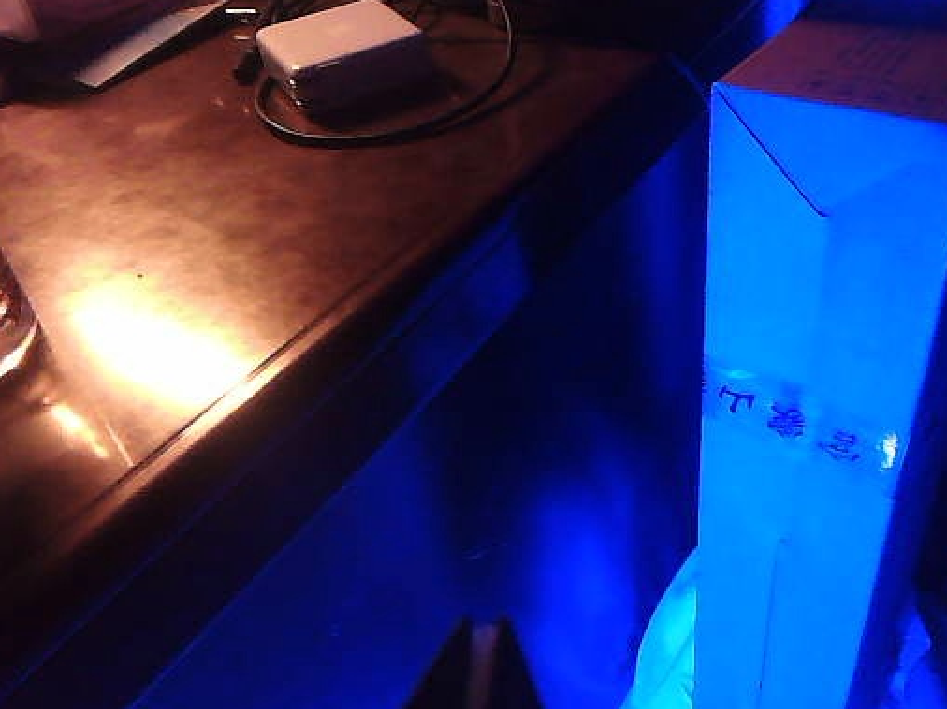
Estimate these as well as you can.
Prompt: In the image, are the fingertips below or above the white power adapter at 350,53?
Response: Below.

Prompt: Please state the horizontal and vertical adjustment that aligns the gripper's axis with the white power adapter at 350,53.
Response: Left: 114 millimeters, then down: 44 millimeters.

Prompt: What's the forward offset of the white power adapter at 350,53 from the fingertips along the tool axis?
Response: 400 millimeters.

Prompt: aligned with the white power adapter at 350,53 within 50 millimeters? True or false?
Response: False.

